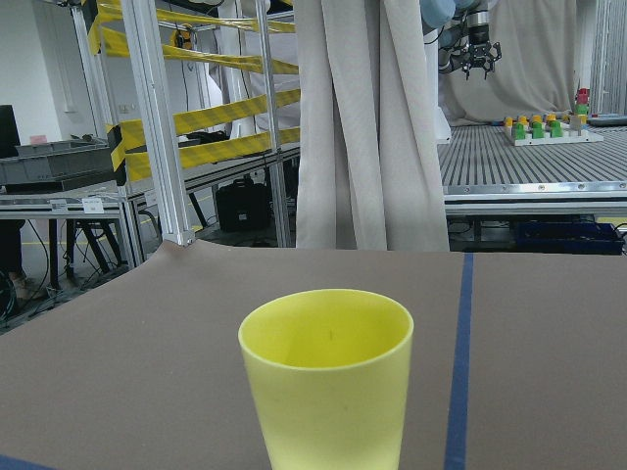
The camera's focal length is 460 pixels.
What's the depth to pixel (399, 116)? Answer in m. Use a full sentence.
Pixel (399, 116) sits 1.014 metres from the camera.
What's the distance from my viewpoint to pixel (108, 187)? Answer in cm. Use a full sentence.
Looking through the camera, pixel (108, 187) is about 161.3 centimetres away.
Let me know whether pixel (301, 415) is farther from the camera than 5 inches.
yes
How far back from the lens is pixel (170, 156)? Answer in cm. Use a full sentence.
The camera sees pixel (170, 156) at a depth of 59.4 centimetres.
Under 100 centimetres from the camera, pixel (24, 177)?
no
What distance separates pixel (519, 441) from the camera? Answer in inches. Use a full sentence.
Measured from the camera, pixel (519, 441) is 9.6 inches away.
